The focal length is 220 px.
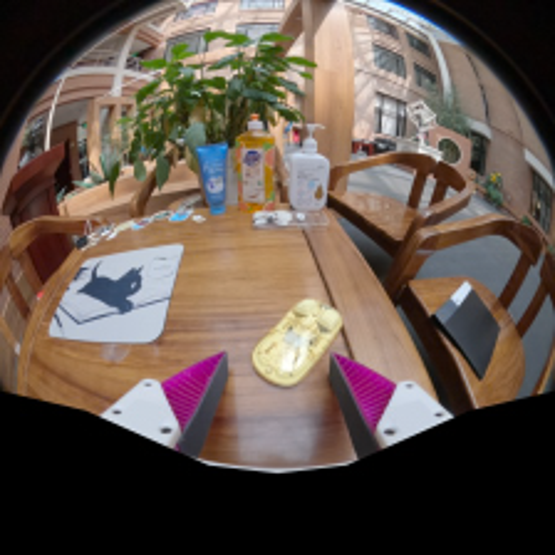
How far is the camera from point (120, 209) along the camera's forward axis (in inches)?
51.66

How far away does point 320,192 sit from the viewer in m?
0.44

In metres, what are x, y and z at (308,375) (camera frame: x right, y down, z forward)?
(0.029, 0.093, 0.188)

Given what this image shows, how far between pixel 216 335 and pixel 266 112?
2.817 feet

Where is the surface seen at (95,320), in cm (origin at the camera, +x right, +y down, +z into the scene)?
(-25.8, 6.2, 21.6)

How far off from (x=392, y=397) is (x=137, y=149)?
1180 mm

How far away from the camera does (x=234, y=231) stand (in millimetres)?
397

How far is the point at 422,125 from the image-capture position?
3532 millimetres

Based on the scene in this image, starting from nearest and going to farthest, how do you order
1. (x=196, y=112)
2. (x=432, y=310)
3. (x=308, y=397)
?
(x=308, y=397), (x=432, y=310), (x=196, y=112)

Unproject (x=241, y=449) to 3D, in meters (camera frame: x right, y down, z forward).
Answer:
(-0.029, 0.139, 0.130)

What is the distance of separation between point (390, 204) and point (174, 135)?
3.625 ft

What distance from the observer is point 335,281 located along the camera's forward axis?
0.948 feet

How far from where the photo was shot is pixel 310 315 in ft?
0.74

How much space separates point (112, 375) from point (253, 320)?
0.18 m

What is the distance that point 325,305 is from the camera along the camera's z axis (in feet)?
0.81

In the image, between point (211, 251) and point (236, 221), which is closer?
point (211, 251)

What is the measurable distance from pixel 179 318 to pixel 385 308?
9.99 inches

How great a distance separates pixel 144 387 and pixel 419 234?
62.0cm

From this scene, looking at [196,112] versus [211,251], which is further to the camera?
[196,112]

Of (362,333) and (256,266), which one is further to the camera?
(256,266)

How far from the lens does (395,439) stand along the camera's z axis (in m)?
0.05

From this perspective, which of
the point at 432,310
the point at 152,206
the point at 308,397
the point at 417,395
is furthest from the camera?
the point at 152,206

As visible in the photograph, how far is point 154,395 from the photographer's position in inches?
3.36
